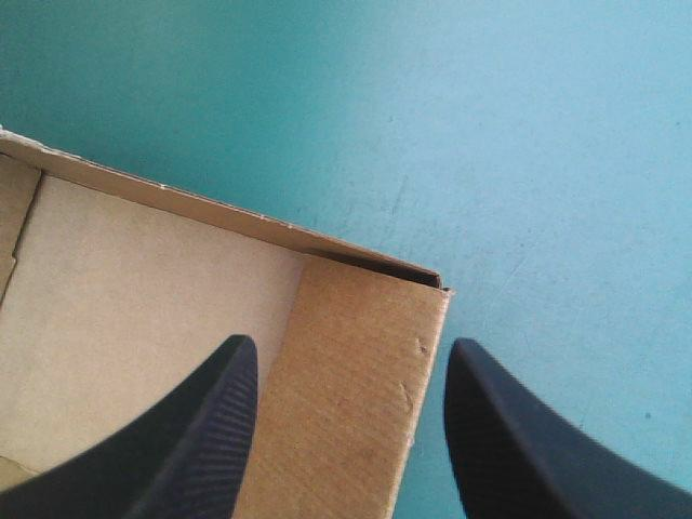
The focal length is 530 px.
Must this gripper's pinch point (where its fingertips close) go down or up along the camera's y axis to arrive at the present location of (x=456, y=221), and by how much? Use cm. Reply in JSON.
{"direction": "up", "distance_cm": 4.0}

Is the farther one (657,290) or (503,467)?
(657,290)

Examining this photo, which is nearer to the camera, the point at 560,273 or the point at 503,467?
the point at 503,467

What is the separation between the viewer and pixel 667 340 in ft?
1.017

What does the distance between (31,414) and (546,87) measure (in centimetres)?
36.8

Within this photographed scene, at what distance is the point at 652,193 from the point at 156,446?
1.076ft

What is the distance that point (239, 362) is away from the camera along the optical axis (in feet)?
0.338

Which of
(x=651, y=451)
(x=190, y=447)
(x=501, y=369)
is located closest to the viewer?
(x=190, y=447)

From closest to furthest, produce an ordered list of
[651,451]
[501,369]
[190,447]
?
[190,447]
[501,369]
[651,451]

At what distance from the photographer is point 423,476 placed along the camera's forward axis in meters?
0.311

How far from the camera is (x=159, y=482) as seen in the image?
66 mm

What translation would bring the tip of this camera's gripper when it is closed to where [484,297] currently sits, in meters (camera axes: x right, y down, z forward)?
(0.083, 0.006, 0.199)

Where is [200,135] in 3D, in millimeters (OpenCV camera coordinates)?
(-94, -64, 349)

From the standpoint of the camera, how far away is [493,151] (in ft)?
1.090

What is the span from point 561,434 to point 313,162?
0.904 ft

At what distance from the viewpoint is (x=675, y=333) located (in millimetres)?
310

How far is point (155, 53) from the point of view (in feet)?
1.178

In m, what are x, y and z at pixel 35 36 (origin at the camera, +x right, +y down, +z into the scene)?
(-0.212, -0.136, 0.369)

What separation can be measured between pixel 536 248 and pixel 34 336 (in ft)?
1.006

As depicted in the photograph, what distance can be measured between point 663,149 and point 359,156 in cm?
18.3

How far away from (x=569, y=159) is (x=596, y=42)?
7.7cm

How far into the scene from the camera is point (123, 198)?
328 mm

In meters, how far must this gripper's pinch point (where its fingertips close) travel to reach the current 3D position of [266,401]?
0.196

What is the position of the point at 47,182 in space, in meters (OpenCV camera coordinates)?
(-0.186, -0.033, 0.337)

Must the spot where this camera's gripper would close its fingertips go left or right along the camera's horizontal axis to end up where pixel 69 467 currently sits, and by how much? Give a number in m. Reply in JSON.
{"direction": "left", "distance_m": 0.036}

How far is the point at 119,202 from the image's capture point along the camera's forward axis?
0.333 meters
